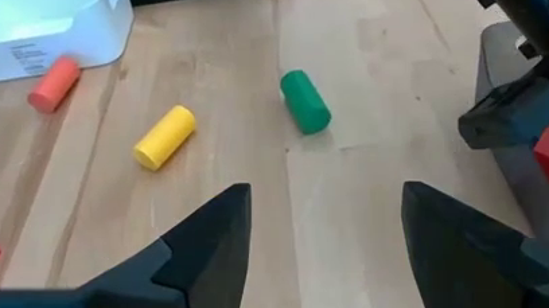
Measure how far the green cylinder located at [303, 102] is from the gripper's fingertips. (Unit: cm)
29.5
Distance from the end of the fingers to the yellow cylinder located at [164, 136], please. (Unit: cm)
31.1
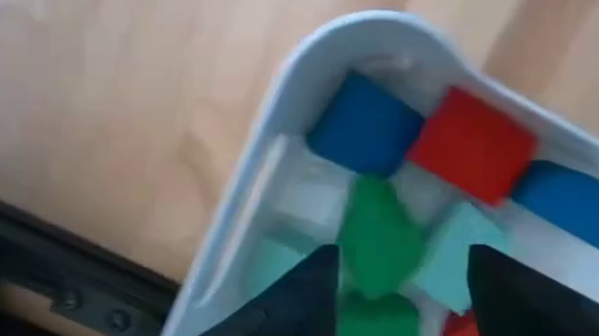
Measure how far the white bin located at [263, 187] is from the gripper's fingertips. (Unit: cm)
4.8
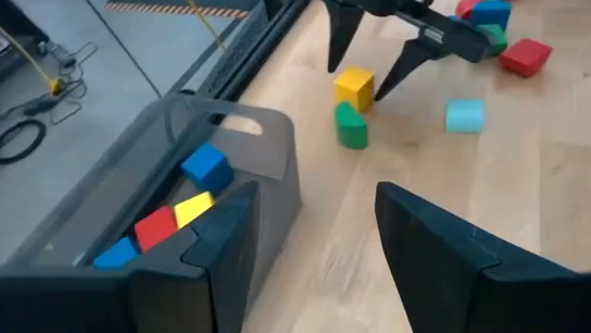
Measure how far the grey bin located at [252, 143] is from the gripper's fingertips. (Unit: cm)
19.5
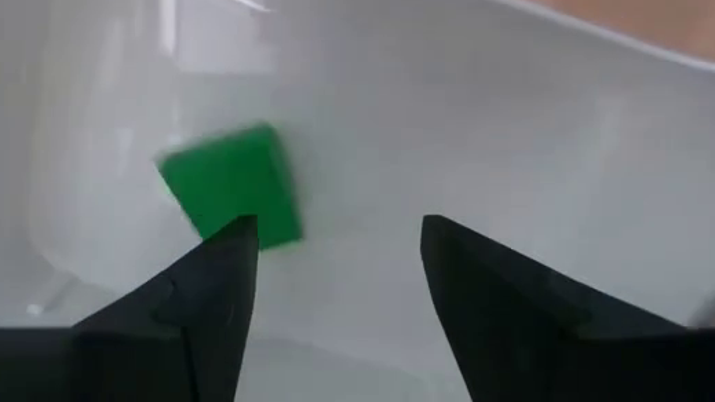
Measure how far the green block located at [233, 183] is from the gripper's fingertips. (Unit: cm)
4.0
